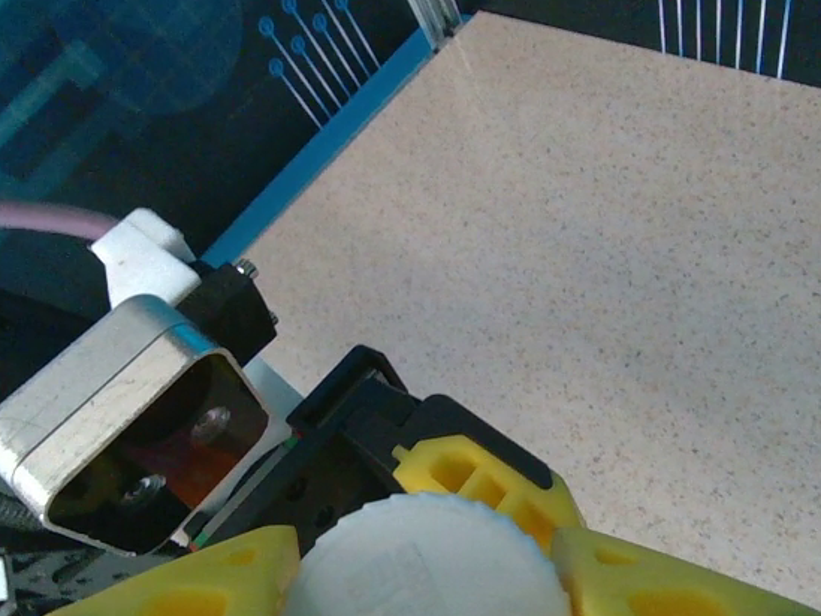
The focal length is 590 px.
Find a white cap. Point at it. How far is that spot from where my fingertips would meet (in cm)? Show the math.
Where the fingertips would meet: pixel (428, 559), depth ≈ 9.3 cm
White cap: pixel (425, 597), depth ≈ 7.6 cm
Forward = object depth − fingertip depth = 7.6 − 9.3 = -1.7 cm
Right of the fingertips ≈ -0.1 cm
Down from the fingertips ≈ -0.1 cm
Straight-line distance = √(forward² + right² + down²) = √((-1.7)² + (-0.1)² + (-0.1)²) = 1.7 cm
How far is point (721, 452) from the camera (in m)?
0.373
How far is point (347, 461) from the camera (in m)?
0.165
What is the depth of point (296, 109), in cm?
71.3
